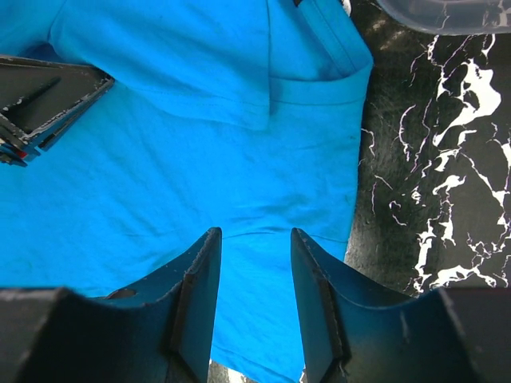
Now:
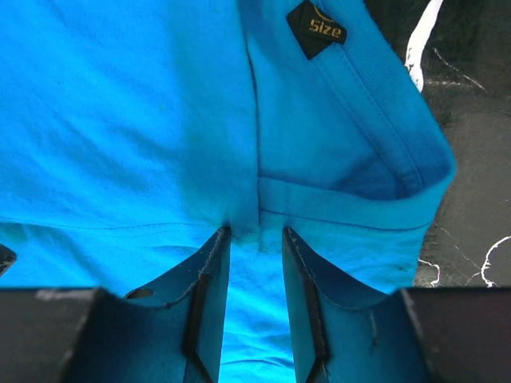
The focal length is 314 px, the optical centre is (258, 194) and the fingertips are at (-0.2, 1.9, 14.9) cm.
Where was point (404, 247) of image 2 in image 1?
[352, 119]
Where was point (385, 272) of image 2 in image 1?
[342, 142]
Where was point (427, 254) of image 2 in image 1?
[365, 124]
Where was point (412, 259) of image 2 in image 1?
[357, 129]
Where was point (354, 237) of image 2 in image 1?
[322, 114]
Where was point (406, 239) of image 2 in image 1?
[352, 111]
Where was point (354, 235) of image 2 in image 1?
[322, 112]
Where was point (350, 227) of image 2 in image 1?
[320, 107]
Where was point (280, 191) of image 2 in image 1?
[281, 85]
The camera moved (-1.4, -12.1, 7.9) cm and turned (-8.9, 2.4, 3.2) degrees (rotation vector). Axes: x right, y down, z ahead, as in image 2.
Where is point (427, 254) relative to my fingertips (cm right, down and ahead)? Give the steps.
Match in image 1: (365, 124)
Lens distortion: small
Corrected for the turn = (365, 124) rotated by (8.9, -2.4, -3.2) degrees = (350, 66)
Parallax in y = 66 - 254 = -188 px
Pixels from centre = 66 - 194 = -128 px
Depth = (focal length * move down - pixels from centre * move ahead) / parallax = (314 * (-12.1) - (-128) * 7.9) / (-188) = (-3799.4 - (-1011.2)) / (-188) = -2788.2 / (-188) = 14.8 cm
Right of the camera: about 8.1 cm
Down from the camera: about 2.9 cm
Offset = (right, down, depth) - fingertips = (8.1, 2.9, 14.8) - (-0.2, 1.9, 14.9) = (8.3, 1.0, -0.1) cm
Between the fingers? no
